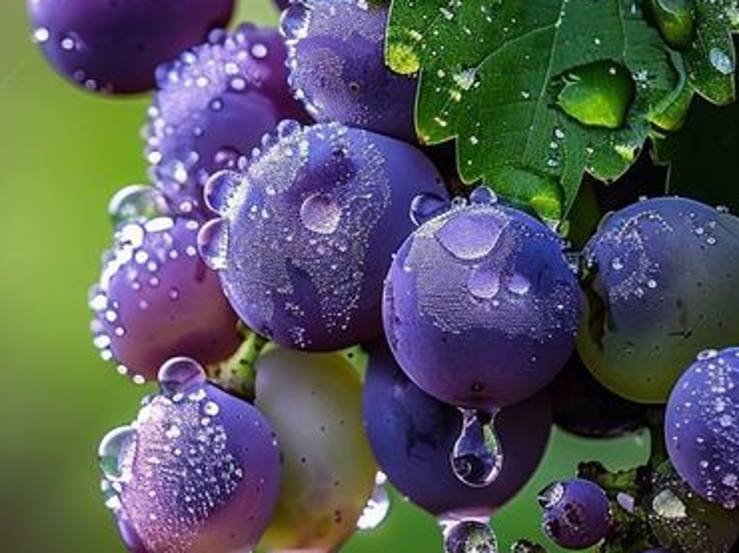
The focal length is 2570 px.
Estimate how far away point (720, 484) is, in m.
0.16
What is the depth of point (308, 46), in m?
0.17
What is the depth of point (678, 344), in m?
0.16
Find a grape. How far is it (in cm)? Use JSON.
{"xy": [316, 232], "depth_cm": 16.6}
